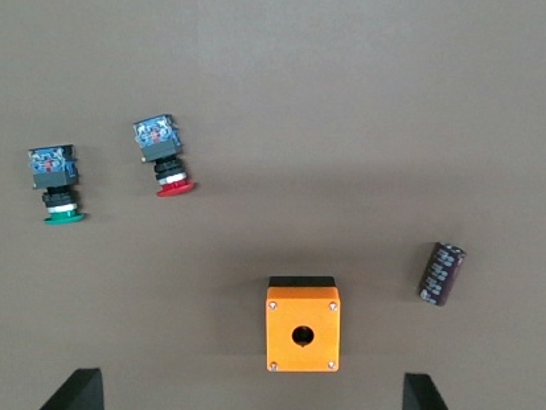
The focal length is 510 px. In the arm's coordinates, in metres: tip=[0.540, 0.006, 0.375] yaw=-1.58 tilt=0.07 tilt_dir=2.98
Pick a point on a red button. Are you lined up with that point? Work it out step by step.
Red button: pixel (167, 158)
Spot straight below the gripper: (281, 189)
Offset right in the picture ≈ -0.111 m
Offset up in the picture ≈ 0.036 m
Picture right, in the arm's axes = (cos(yaw), sin(yaw)) = (cos(-1.58), sin(-1.58)) = (-0.009, -1.000)
Picture up, in the arm's axes = (-sin(yaw), cos(yaw)) = (1.000, -0.009)
Move = offset right * picture right + offset up * picture up = -0.111 * (-0.009, -1.000) + 0.036 * (1.000, -0.009) = (0.037, 0.111) m
Goal = tip + move = (0.540, 0.006) + (0.037, 0.111) = (0.577, 0.117) m
Length of the move = sqrt(0.037^2 + 0.111^2) = 0.117 m
Lined up (within 0.02 m)? 0.117 >= 0.02, so no
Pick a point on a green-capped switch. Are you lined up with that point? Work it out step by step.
Green-capped switch: pixel (58, 181)
Spot straight below the gripper: (281, 189)
Offset right in the picture ≈ -0.219 m
Offset up in the picture ≈ 0.015 m
Picture right, in the arm's axes = (cos(yaw), sin(yaw)) = (cos(-1.58), sin(-1.58)) = (-0.009, -1.000)
Picture up, in the arm's axes = (-sin(yaw), cos(yaw)) = (1.000, -0.009)
Move = offset right * picture right + offset up * picture up = -0.219 * (-0.009, -1.000) + 0.015 * (1.000, -0.009) = (0.017, 0.219) m
Goal = tip + move = (0.540, 0.006) + (0.017, 0.219) = (0.557, 0.225) m
Length of the move = sqrt(0.017^2 + 0.219^2) = 0.220 m
Lined up (within 0.02 m)? 0.220 >= 0.02, so no
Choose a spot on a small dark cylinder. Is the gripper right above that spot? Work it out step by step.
Small dark cylinder: pixel (443, 271)
Spot straight below the gripper: (281, 189)
Offset right in the picture ≈ 0.168 m
Offset up in the picture ≈ -0.084 m
Picture right, in the arm's axes = (cos(yaw), sin(yaw)) = (cos(-1.58), sin(-1.58)) = (-0.009, -1.000)
Picture up, in the arm's axes = (-sin(yaw), cos(yaw)) = (1.000, -0.009)
Move = offset right * picture right + offset up * picture up = 0.168 * (-0.009, -1.000) + (-0.084) * (1.000, -0.009) = (-0.086, -0.167) m
Goal = tip + move = (0.540, 0.006) + (-0.086, -0.167) = (0.454, -0.161) m
Length of the move = sqrt((-0.086)^2 + (-0.167)^2) = 0.188 m
Lined up (within 0.02 m)? 0.188 >= 0.02, so no
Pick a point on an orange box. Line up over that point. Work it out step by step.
Orange box: pixel (302, 328)
Spot straight below the gripper: (281, 189)
Offset right in the picture ≈ 0.020 m
Offset up in the picture ≈ -0.139 m
Picture right, in the arm's axes = (cos(yaw), sin(yaw)) = (cos(-1.58), sin(-1.58)) = (-0.009, -1.000)
Picture up, in the arm's axes = (-sin(yaw), cos(yaw)) = (1.000, -0.009)
Move = offset right * picture right + offset up * picture up = 0.020 * (-0.009, -1.000) + (-0.139) * (1.000, -0.009) = (-0.139, -0.019) m
Goal = tip + move = (0.540, 0.006) + (-0.139, -0.019) = (0.401, -0.013) m
Length of the move = sqrt((-0.139)^2 + (-0.019)^2) = 0.140 m
Lined up before moving (within 0.02 m)? 0.140 >= 0.02, so no
